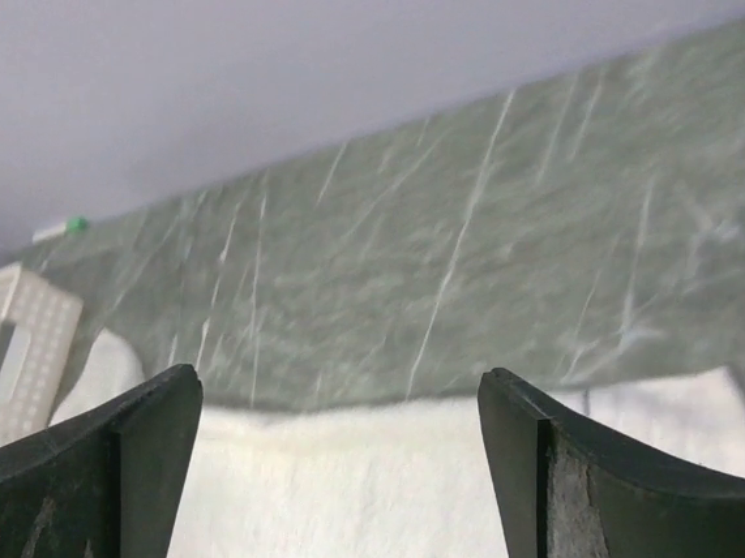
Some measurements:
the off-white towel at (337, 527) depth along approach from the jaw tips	42 mm.
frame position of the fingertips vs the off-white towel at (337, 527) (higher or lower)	Higher.
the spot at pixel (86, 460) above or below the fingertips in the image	Below.
